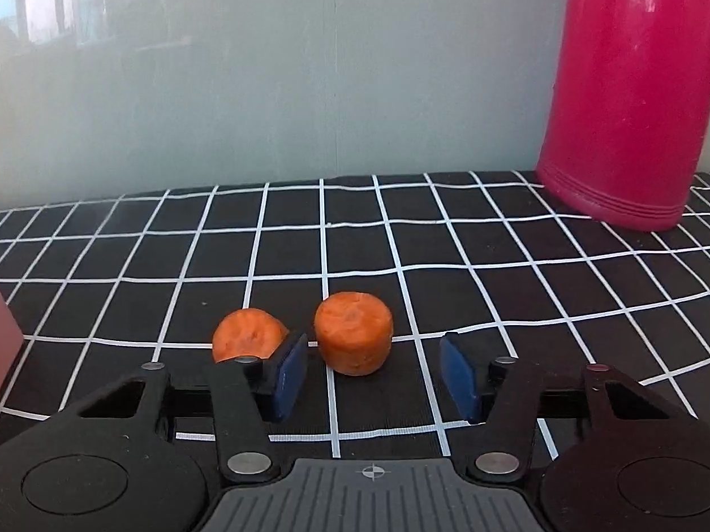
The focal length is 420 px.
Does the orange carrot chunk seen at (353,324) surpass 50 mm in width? no
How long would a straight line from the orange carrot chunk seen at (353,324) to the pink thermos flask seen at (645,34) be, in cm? My estimate is 25.3 cm.
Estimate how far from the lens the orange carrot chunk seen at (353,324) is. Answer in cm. Depth: 15.9 cm.
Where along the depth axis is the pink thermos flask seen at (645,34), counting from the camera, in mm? Estimated at 209 mm.
